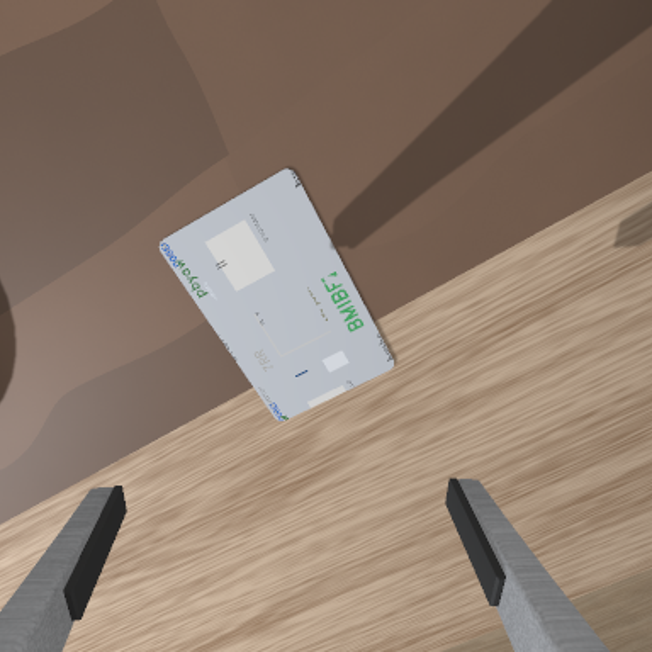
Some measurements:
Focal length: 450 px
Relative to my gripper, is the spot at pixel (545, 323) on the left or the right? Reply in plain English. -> Right, that's it.
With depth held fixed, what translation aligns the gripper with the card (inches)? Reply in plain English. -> Move 0.1in left and 1.3in up to align with the card.
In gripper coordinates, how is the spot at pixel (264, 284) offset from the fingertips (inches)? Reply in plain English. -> Move 0.3in left, 1.5in up and 2.5in forward.
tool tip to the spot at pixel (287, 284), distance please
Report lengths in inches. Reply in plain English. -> Roughly 2.9in.
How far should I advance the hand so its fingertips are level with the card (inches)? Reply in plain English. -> Estimated 2.5in.
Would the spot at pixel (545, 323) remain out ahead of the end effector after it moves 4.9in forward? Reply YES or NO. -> NO.
